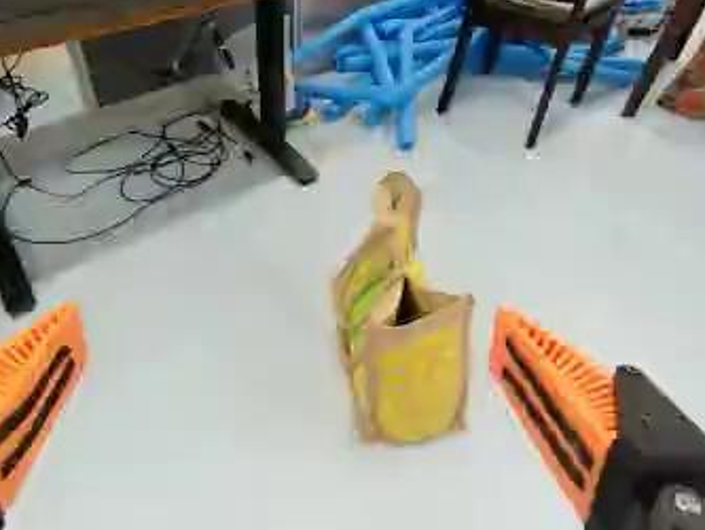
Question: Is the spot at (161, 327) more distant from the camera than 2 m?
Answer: no

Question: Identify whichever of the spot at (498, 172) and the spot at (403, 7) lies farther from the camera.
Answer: the spot at (403, 7)

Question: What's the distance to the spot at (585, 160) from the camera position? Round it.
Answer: 1.8 m

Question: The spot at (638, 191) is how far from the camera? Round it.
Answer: 1.7 m

